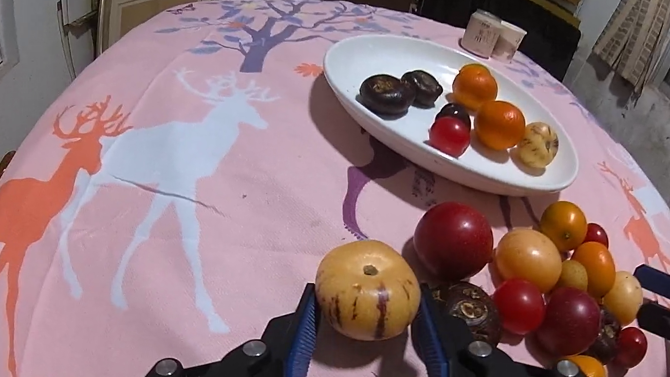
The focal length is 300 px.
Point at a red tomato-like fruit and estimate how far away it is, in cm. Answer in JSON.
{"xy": [453, 237], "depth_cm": 13.5}
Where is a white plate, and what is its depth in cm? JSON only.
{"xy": [352, 59], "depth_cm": 26.6}
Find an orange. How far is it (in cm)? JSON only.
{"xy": [498, 122], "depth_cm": 21.6}
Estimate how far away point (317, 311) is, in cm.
11.0
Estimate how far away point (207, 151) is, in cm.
17.1
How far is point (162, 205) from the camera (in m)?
0.139
